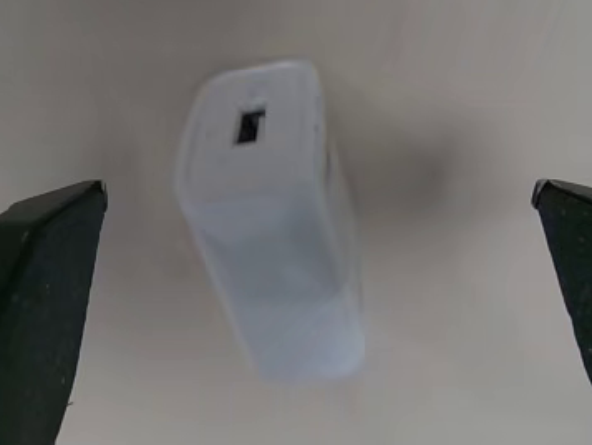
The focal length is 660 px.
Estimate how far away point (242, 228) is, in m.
0.094
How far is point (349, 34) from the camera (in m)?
0.107
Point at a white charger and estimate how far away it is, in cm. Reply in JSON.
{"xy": [274, 215], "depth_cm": 9.2}
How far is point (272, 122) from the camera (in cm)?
9.4
